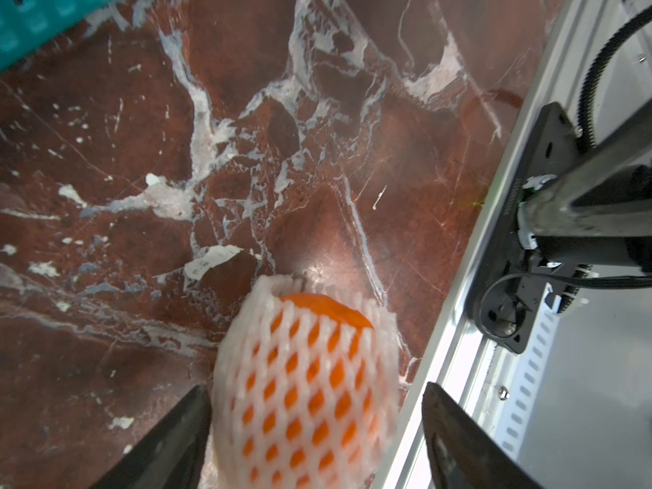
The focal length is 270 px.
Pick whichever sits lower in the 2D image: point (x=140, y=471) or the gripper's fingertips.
Point (x=140, y=471)
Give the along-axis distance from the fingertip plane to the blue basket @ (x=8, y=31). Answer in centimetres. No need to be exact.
5 centimetres
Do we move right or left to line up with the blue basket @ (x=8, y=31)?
Left
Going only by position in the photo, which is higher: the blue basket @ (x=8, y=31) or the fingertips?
The blue basket @ (x=8, y=31)
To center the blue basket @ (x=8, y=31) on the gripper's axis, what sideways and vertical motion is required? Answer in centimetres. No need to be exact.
Left 11 centimetres, then up 11 centimetres
